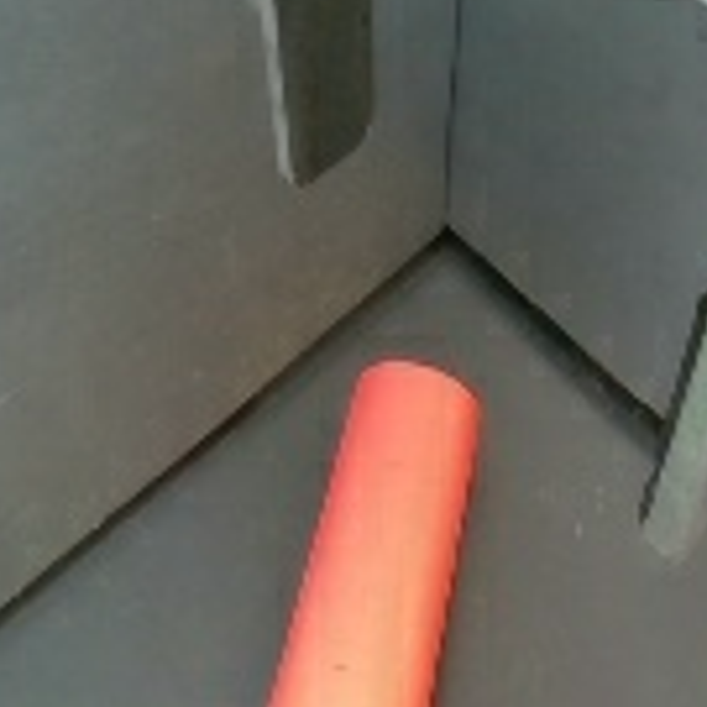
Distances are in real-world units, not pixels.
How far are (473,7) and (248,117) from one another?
0.415 ft

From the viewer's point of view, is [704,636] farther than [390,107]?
No

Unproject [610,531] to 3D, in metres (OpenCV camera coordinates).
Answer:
(0.105, 0.055, 0.325)

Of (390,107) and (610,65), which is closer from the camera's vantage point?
(610,65)

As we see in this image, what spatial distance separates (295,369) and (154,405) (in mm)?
66

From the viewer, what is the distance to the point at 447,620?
30.9cm

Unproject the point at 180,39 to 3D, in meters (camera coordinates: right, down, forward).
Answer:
(-0.070, -0.096, 0.357)

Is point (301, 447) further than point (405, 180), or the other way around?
point (405, 180)

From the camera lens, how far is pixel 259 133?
0.371 metres

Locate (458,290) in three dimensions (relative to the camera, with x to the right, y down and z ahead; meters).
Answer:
(0.052, -0.023, 0.403)

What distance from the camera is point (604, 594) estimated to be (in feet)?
1.017

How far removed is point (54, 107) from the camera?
334 mm

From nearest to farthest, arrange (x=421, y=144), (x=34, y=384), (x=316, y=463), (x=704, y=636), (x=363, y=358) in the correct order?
(x=704, y=636)
(x=34, y=384)
(x=316, y=463)
(x=363, y=358)
(x=421, y=144)

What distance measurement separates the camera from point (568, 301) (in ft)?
1.218

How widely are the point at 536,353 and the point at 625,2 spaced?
12.4 centimetres

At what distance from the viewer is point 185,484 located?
35.2 centimetres

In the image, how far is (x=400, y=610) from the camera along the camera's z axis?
27.6cm

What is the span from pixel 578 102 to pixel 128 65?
0.196 m

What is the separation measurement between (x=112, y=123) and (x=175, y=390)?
0.083 metres

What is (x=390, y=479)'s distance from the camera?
0.303 m

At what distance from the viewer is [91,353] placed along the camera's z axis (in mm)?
336

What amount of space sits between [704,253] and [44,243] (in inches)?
10.46

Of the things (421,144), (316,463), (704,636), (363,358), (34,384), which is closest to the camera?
(704,636)
